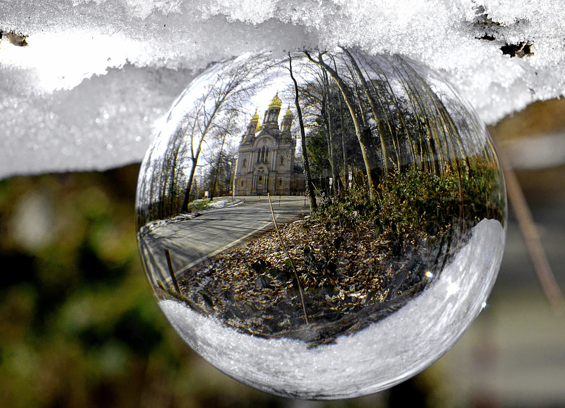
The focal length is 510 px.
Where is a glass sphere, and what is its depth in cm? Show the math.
Location: (320, 218)
Endpoints: (139, 212), (503, 227)
Apparent span = sqrt((503 - 139)^2 + (227 - 212)^2) = 364 px
Actual span: about 8.0 cm
Distance from the camera = focal length * actual span / apparent span = 510 * 8.0 / 364 = 11.2 cm
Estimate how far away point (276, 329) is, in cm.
11.5
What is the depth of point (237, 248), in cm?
10.7
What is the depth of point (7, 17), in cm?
15.1
